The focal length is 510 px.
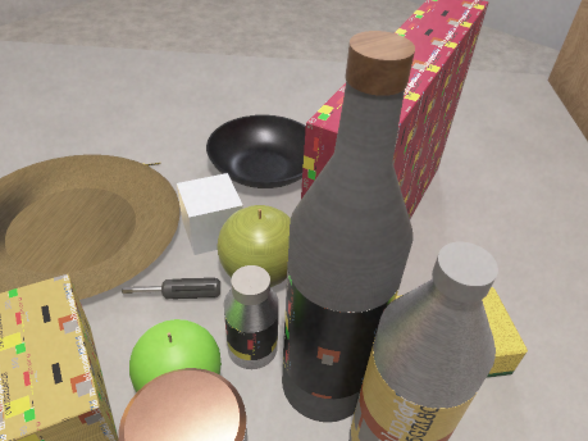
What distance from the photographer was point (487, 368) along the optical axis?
0.28 meters

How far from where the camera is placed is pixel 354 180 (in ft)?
0.88

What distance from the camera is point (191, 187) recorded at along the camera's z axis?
0.54 meters

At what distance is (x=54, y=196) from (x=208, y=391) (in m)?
0.38

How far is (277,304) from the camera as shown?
0.41 m

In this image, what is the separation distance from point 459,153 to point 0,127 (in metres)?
0.62

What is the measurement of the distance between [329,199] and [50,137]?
0.54 metres

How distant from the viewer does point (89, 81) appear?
79.1cm

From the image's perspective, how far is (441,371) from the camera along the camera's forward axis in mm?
270

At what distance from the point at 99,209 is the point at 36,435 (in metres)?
0.30

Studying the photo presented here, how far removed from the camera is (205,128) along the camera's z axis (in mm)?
713

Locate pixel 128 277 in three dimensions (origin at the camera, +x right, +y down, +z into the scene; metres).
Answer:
(-0.159, 0.055, 0.494)

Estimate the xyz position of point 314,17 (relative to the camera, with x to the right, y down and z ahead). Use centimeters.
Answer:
(11.2, -109.5, 278.8)

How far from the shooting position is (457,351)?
0.873 feet

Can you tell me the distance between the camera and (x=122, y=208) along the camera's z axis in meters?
0.58

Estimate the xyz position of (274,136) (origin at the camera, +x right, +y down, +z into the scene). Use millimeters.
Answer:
(-25, -112, 684)
